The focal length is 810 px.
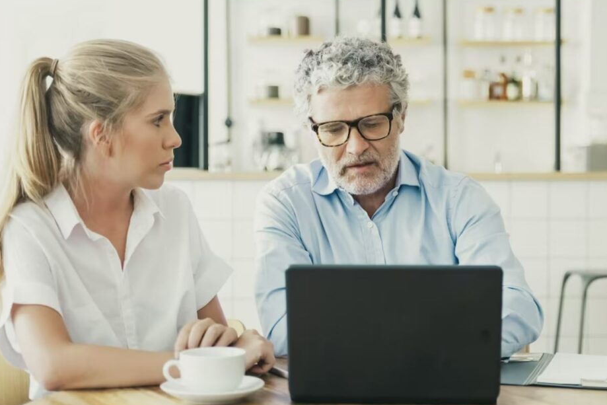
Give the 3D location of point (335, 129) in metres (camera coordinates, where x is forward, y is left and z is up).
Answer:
(1.66, -0.07, 0.15)

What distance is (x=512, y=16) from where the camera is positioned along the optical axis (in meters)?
5.90

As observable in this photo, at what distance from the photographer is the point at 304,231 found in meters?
1.73

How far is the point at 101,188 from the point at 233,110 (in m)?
4.63

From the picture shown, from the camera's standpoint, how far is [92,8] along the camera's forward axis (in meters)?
5.81

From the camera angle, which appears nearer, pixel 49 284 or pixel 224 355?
pixel 224 355

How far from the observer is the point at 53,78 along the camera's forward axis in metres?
1.41

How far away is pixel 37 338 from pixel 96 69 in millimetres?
476

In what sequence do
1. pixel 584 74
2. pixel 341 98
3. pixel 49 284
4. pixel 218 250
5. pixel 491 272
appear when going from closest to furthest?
pixel 491 272 < pixel 49 284 < pixel 341 98 < pixel 218 250 < pixel 584 74

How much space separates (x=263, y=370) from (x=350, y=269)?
320 mm

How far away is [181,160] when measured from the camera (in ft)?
12.1

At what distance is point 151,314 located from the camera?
56.5 inches

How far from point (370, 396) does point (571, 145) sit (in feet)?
17.4

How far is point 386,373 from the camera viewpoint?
3.21 feet

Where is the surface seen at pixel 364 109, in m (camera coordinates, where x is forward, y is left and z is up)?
(1.66, -0.13, 0.19)

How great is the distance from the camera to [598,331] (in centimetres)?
366

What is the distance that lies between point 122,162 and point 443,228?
71 cm

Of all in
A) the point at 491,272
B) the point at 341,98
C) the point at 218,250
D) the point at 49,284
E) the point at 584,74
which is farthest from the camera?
the point at 584,74

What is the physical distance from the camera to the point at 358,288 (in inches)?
37.5

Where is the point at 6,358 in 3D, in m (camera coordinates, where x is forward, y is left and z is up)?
(1.33, 0.48, -0.25)

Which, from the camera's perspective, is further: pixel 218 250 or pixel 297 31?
pixel 297 31

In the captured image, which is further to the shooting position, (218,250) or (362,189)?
(218,250)

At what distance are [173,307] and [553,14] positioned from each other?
5077 millimetres
